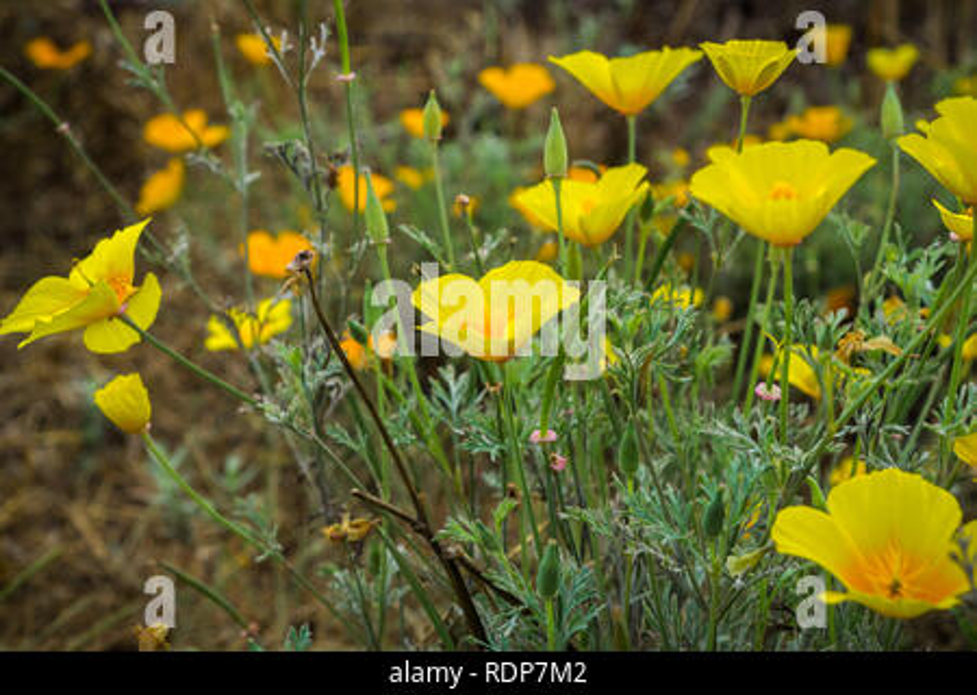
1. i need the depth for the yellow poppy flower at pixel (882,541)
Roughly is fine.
37 centimeters
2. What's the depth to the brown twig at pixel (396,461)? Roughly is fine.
41 centimeters
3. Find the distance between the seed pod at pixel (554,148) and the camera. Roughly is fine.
40 centimeters
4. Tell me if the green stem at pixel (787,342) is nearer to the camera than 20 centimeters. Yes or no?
no
